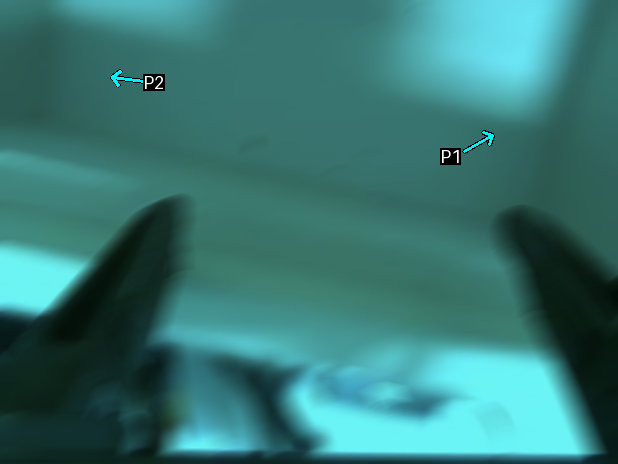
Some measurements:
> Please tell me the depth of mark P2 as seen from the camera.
267mm
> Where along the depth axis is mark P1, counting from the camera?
259mm
